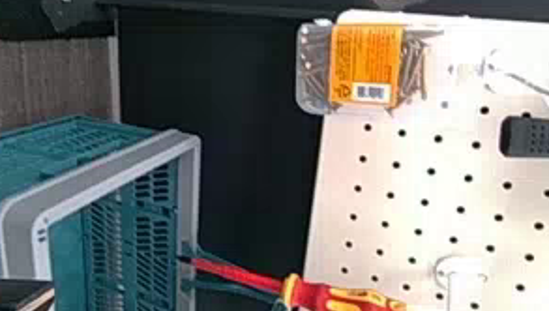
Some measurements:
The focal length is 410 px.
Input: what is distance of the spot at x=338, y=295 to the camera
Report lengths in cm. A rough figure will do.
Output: 31
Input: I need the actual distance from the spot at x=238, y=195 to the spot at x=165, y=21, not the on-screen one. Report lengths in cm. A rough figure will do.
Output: 22
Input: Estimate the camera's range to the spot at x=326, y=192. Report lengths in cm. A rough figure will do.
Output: 39
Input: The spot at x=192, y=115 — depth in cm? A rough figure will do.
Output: 47
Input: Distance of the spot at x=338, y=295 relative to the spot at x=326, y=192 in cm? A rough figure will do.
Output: 10
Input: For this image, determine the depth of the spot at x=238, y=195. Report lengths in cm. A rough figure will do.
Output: 48
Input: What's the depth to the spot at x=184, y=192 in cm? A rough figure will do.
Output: 41
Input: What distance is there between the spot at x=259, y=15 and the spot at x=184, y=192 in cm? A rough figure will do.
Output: 19
